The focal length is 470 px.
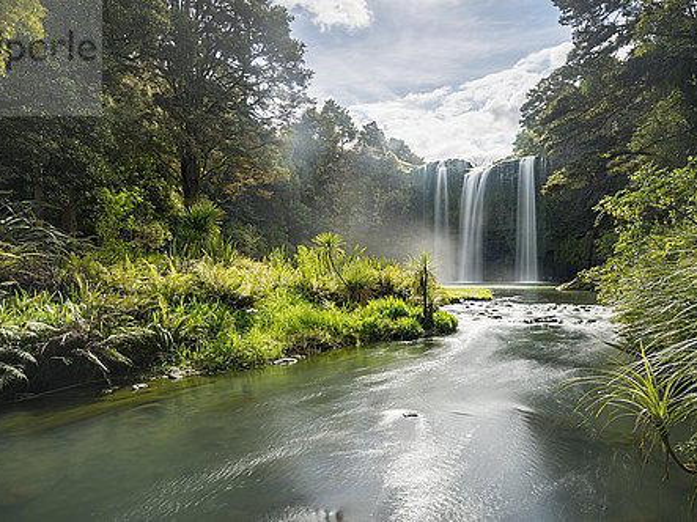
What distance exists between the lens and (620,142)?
1589cm

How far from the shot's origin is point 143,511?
9.54 feet

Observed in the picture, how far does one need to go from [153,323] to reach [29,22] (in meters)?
4.95

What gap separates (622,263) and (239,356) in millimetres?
6034

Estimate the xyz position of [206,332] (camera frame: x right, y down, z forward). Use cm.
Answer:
(-219, 111, 717)

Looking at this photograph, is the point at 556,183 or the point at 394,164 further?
the point at 394,164

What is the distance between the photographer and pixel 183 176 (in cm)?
1769

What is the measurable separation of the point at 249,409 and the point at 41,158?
8.80 metres

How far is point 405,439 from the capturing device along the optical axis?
4155 millimetres

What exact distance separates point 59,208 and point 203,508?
437 inches

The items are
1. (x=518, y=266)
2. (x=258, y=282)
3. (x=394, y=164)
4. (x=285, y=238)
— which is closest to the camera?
(x=258, y=282)

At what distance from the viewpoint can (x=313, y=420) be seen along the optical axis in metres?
4.70

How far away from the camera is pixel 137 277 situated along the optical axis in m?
7.65

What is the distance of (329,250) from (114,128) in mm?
6746

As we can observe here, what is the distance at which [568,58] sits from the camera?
51.6 ft

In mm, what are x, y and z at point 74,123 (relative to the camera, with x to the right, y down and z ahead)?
(-6458, -3246, 10861)

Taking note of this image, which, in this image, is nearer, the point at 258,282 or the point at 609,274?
the point at 609,274

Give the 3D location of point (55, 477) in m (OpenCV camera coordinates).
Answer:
(-2.13, 1.57, 3.34)

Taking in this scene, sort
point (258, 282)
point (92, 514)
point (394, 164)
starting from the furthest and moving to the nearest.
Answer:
point (394, 164), point (258, 282), point (92, 514)

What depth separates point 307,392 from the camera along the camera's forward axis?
5712 mm

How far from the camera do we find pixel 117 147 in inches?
472

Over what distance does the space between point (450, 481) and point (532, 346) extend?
6.07m

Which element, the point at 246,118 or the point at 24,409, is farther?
the point at 246,118
